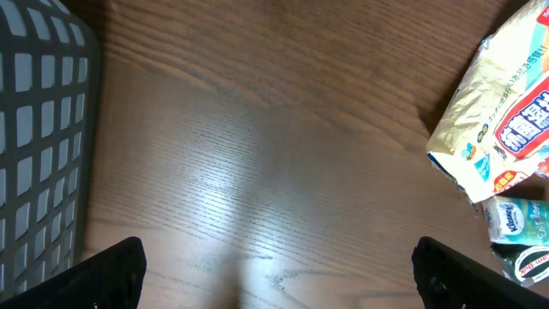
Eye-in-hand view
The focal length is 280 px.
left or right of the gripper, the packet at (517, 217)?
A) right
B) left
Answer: A) right
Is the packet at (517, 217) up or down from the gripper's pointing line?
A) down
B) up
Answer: A) down
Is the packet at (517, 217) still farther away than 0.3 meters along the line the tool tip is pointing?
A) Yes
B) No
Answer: B) No
